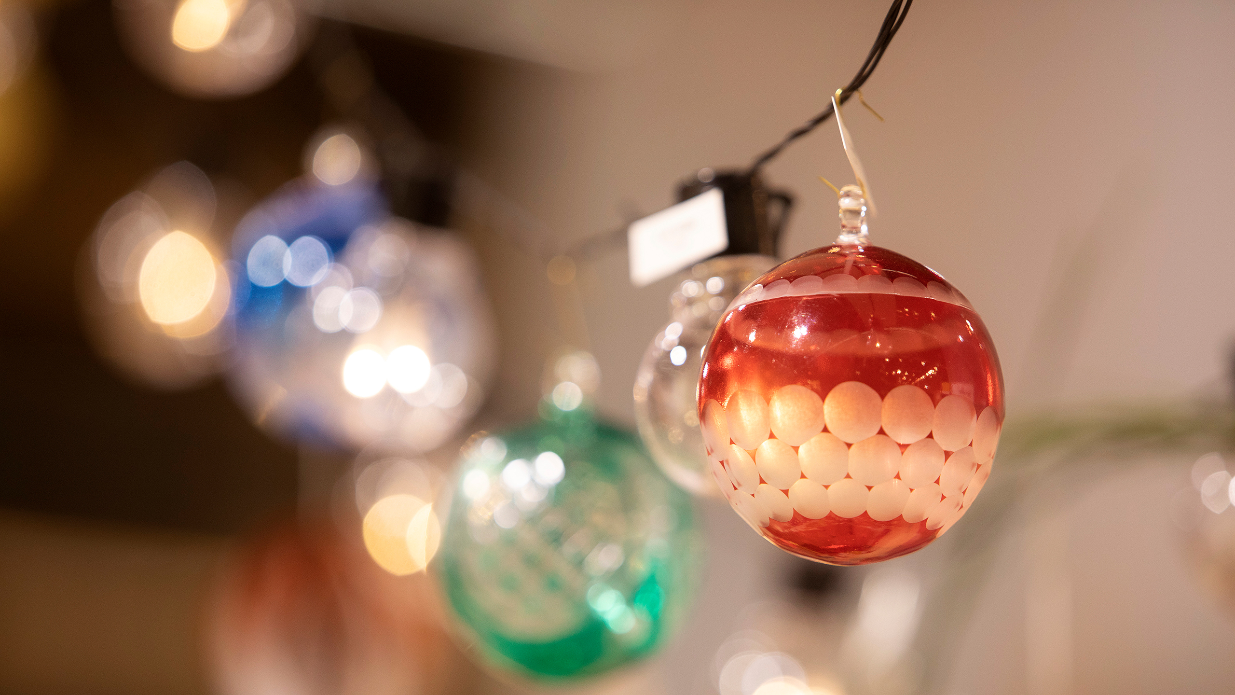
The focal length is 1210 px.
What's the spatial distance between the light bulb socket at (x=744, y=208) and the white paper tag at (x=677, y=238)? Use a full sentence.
The actual distance between the light bulb socket at (x=744, y=208) and the white paper tag at (x=677, y=238) is close to 0.7 inches.
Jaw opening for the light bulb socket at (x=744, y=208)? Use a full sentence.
The light bulb socket at (x=744, y=208) is roughly 1.0 inches across.
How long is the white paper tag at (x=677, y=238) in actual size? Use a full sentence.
Along its longest axis, the white paper tag at (x=677, y=238) measures 1.0 inches.
